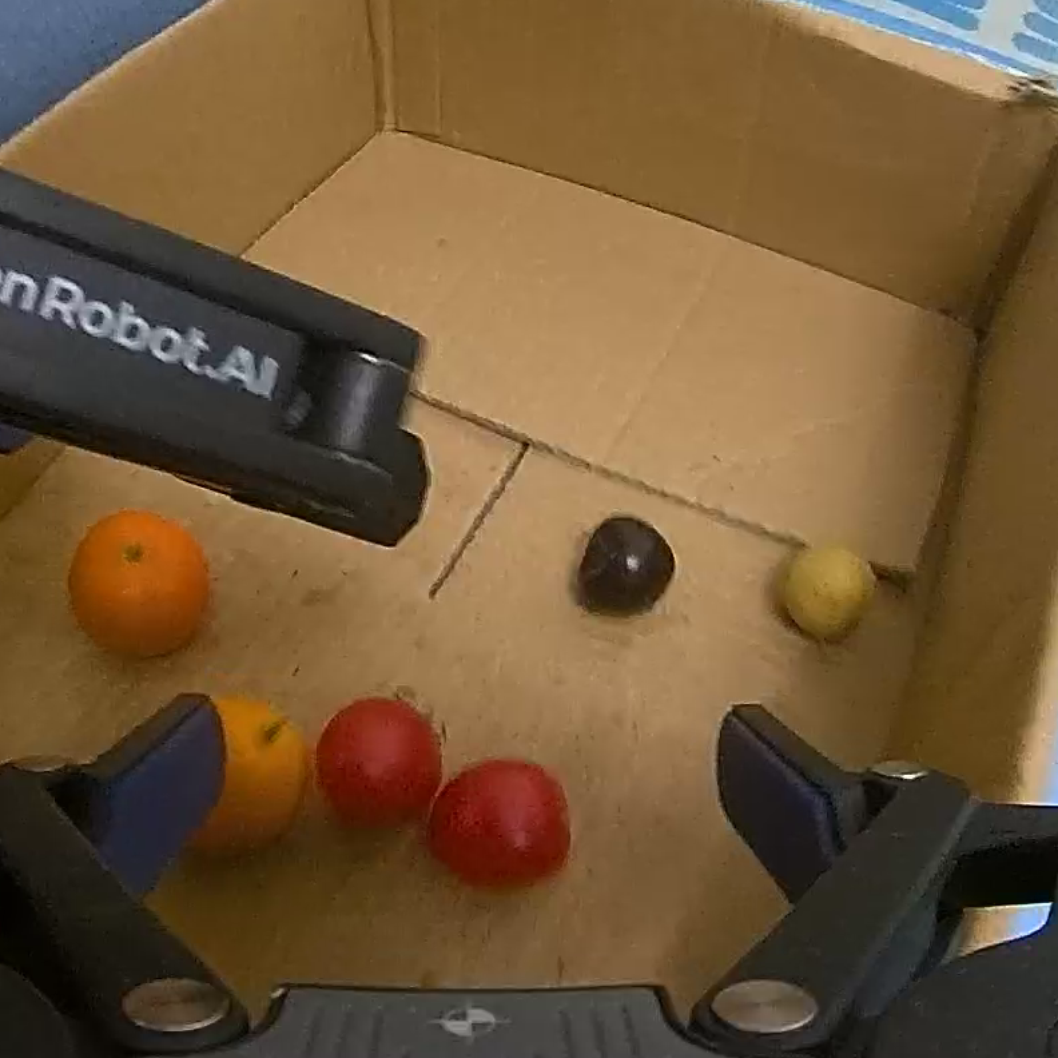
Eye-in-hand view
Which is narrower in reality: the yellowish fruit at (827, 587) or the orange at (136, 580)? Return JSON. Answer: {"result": "yellowish fruit"}
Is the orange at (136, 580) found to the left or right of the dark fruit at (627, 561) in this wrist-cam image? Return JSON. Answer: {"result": "left"}
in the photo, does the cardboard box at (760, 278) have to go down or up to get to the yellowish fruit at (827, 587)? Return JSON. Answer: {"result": "down"}
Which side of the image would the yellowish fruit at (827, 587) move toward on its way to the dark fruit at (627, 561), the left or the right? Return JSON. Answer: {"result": "left"}
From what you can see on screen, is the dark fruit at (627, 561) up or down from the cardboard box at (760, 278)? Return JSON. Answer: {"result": "down"}
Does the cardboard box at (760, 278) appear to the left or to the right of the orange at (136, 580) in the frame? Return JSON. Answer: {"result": "right"}
